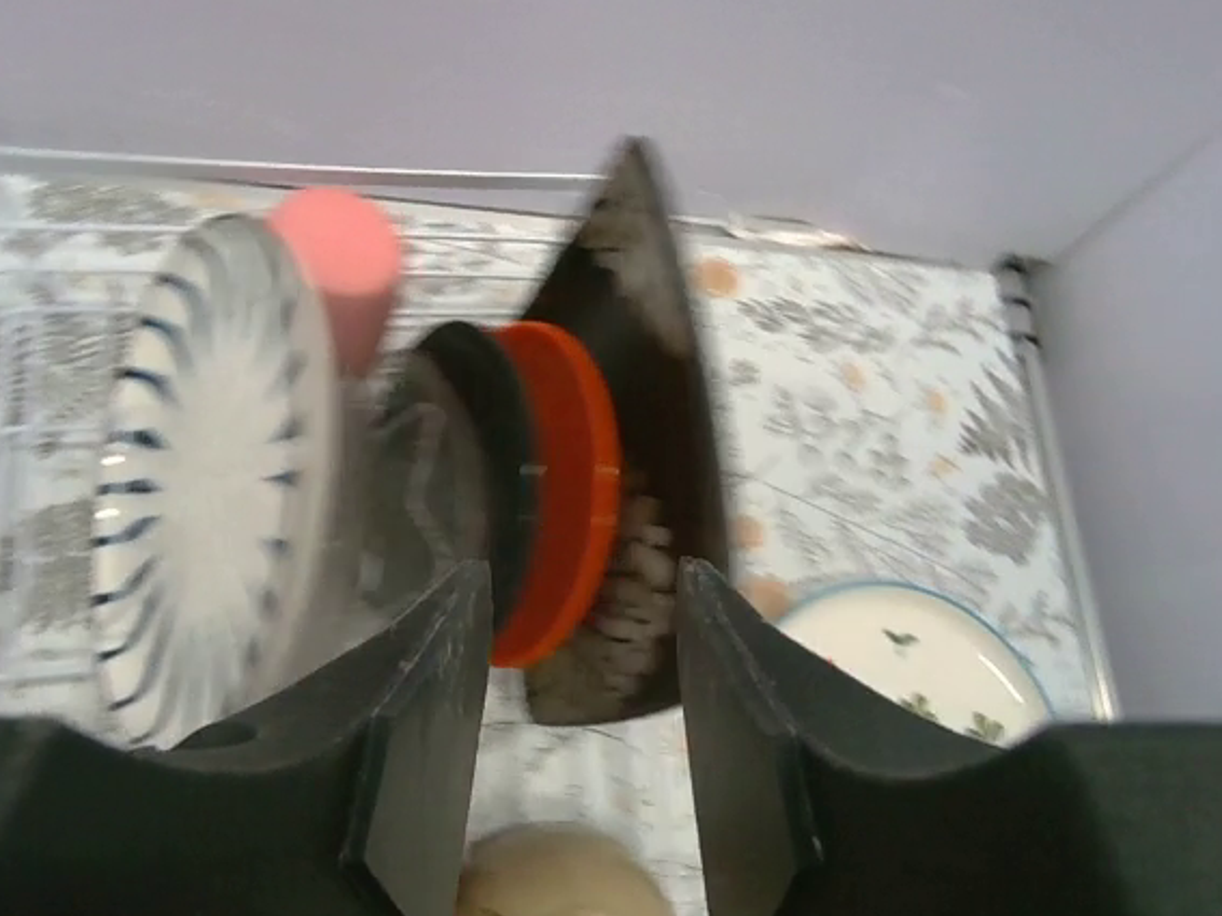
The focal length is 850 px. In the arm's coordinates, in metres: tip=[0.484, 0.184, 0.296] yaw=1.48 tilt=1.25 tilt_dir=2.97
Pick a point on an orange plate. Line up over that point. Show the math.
Orange plate: pixel (574, 412)
Where the gripper would land: (447, 718)
Offset right in the image ≈ 0.031 m
Offset up in the image ≈ 0.103 m
Image right, in the arm's axes = (cos(yaw), sin(yaw)) = (cos(1.48), sin(1.48)) = (0.091, 0.996)
Image up, in the arm's axes = (-sin(yaw), cos(yaw)) = (-0.996, 0.091)
Move = offset right × image right + offset up × image up = 0.031 × (0.091, 0.996) + 0.103 × (-0.996, 0.091) = (-0.100, 0.040) m
New position = tip + move = (0.484, 0.184) + (-0.100, 0.040) = (0.384, 0.224) m
Distance to move = √((-0.100)² + 0.040²) = 0.108 m
Lined up to begin with (within 0.02 m)? 0.108 ≥ 0.02, so no
